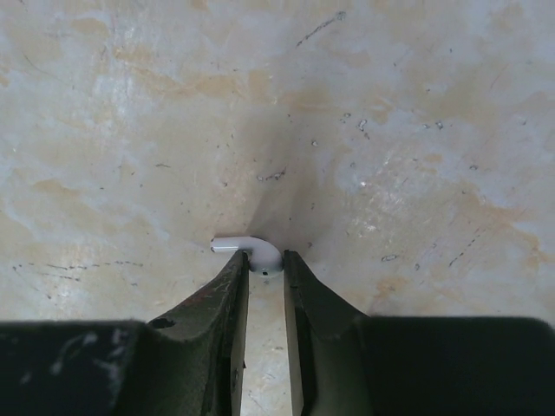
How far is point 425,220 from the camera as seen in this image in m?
0.140

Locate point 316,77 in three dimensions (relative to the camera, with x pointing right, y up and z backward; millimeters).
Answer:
(14, 49, -124)

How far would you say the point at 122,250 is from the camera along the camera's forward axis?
0.158 meters

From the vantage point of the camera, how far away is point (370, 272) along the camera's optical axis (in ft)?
0.495

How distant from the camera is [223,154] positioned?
13.7 centimetres

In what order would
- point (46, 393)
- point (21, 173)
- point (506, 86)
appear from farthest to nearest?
point (21, 173)
point (506, 86)
point (46, 393)

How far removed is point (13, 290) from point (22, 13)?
13.1cm

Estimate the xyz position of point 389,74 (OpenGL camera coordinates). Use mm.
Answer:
(40, 49, -121)

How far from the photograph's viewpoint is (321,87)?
0.125 metres

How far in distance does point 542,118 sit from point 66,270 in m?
0.214

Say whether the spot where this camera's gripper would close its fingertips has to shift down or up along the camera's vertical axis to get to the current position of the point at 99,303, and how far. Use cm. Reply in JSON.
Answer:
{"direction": "down", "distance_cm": 2.7}

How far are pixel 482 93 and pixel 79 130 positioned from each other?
0.513 feet

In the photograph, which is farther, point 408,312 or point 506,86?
point 408,312

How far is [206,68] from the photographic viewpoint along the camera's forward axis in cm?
12.5

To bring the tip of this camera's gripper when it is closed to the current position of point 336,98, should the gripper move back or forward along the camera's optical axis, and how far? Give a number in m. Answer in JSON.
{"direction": "back", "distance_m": 0.023}

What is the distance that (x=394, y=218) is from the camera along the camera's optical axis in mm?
141

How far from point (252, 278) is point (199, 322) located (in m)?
0.085

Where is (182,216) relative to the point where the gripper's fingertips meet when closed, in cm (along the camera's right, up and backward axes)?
(-3.8, 1.8, 0.0)

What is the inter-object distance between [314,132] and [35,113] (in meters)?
0.114

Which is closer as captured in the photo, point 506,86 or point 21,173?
point 506,86

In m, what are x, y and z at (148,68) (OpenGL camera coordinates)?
(-0.049, 0.054, -0.127)

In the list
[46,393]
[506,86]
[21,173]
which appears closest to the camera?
[46,393]

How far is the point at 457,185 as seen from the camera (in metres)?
0.133

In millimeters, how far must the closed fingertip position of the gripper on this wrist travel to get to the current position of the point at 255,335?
48

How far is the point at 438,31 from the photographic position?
0.115 meters
